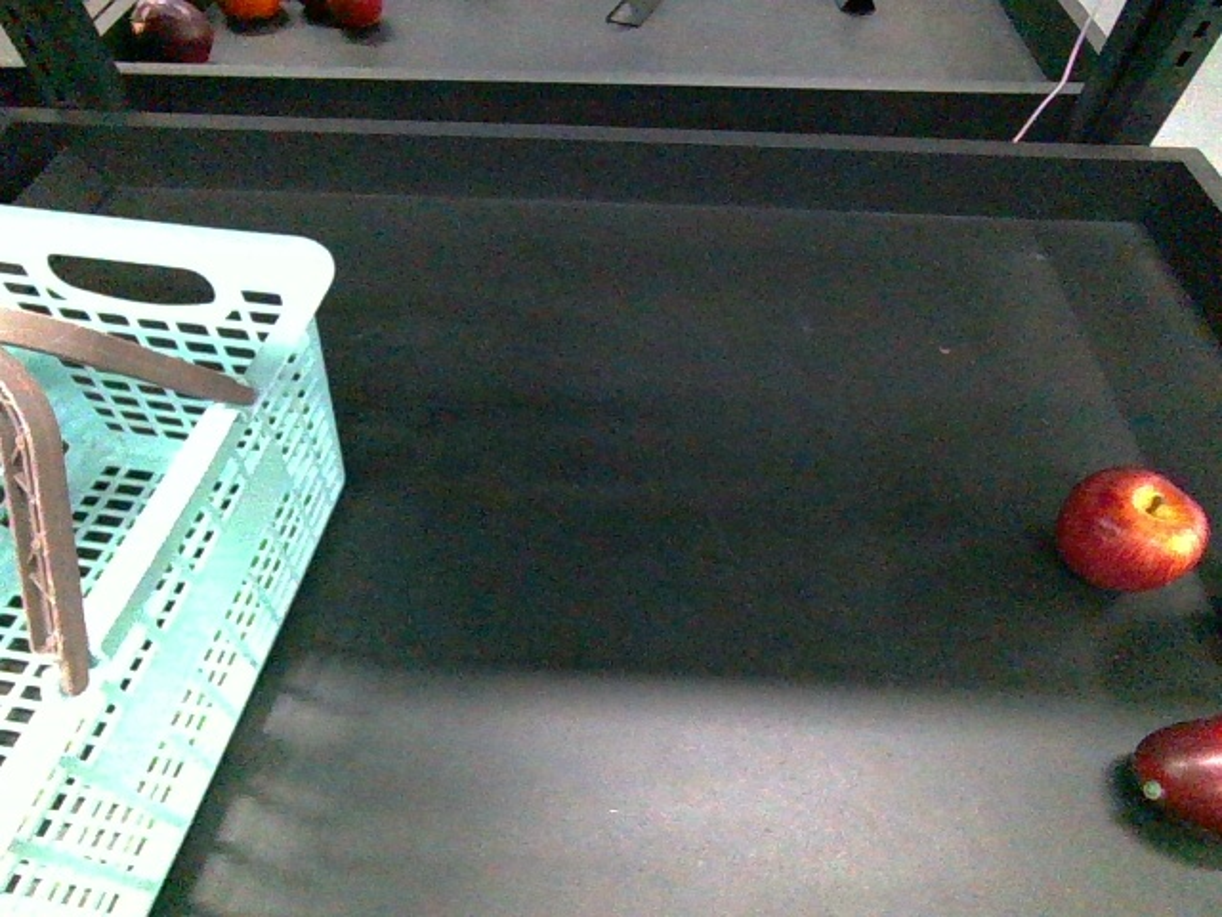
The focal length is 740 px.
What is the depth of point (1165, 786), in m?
0.43
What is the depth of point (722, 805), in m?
0.43
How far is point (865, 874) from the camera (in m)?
0.41
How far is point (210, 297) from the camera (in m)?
0.47
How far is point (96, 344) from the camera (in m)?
0.27
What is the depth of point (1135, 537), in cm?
47.2
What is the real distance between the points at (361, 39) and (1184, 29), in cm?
97.5
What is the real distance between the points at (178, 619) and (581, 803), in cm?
24.0
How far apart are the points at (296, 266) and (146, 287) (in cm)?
10.7
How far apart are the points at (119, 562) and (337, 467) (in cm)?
22.4
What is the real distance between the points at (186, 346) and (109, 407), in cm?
12.3
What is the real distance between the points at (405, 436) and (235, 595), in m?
0.18
